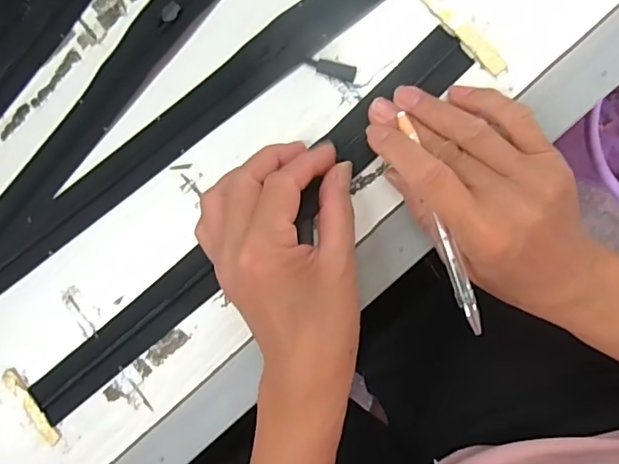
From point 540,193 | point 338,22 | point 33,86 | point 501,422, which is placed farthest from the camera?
point 501,422

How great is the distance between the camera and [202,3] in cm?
31.3

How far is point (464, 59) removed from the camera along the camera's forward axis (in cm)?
29.7

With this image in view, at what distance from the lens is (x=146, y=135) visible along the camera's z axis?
12.94 inches

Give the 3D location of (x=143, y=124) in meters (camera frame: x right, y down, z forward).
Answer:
(-0.109, -0.071, 0.327)

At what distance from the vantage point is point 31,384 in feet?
1.13

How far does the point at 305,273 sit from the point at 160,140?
14.1 centimetres

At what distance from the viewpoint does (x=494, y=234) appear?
0.843ft

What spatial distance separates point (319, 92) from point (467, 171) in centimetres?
10.1

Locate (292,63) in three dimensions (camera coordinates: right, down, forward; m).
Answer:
(-0.011, -0.105, 0.312)

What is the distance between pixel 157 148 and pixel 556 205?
235mm

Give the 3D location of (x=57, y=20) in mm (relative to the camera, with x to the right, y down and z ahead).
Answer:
(-170, -142, 328)

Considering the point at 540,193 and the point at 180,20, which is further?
the point at 180,20

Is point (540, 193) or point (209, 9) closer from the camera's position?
point (540, 193)

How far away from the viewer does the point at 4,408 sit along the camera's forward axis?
0.35 metres

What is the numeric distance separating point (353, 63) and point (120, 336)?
229 mm

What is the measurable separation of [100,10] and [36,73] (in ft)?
0.20

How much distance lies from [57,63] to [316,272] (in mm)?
230

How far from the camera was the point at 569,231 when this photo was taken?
0.27 meters

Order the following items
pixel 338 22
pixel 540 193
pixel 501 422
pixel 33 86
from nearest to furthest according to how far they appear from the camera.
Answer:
1. pixel 540 193
2. pixel 338 22
3. pixel 33 86
4. pixel 501 422

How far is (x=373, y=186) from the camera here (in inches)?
12.22

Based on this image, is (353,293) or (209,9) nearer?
(353,293)

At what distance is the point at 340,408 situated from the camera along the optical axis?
0.28 metres
